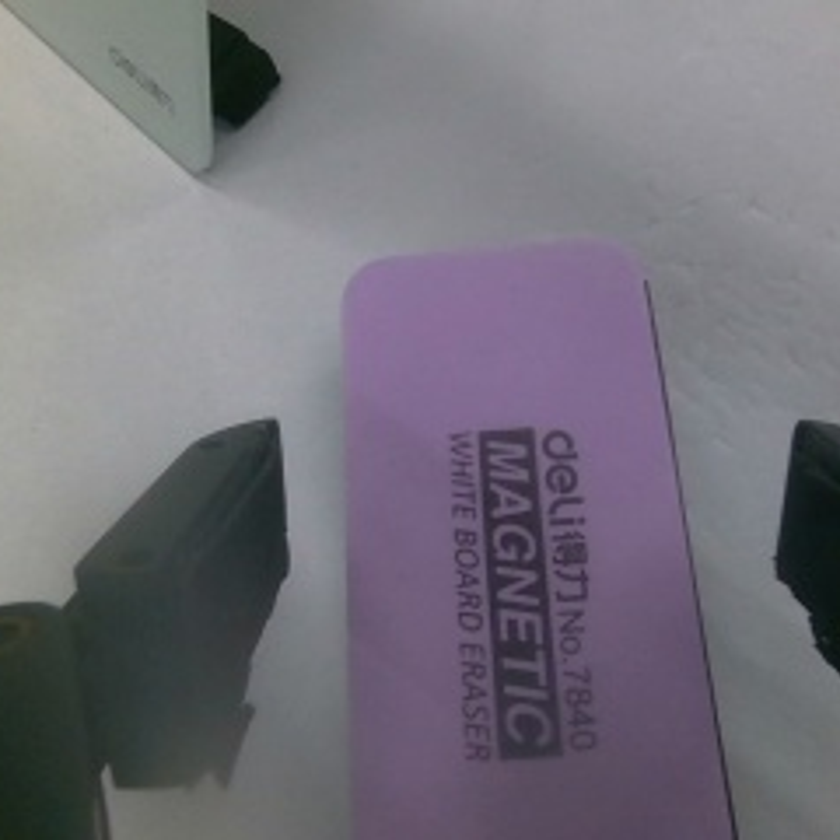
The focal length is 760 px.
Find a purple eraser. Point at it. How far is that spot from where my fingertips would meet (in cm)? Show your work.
Where the fingertips would meet: pixel (523, 478), depth: about 11.2 cm
Purple eraser: pixel (533, 726), depth: about 10.1 cm
Ahead = object depth - fingertip depth = 10.1 - 11.2 = -1.1 cm
Right of the fingertips: about 0.0 cm
Down from the fingertips: about 3.2 cm
Straight-line distance = sqrt(ahead^2 + right^2 + down^2) = sqrt((-1.1)^2 + 0.0^2 + 3.2^2) = 3.4 cm
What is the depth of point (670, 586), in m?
0.106
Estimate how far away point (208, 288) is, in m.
0.157
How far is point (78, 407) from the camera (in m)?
0.149
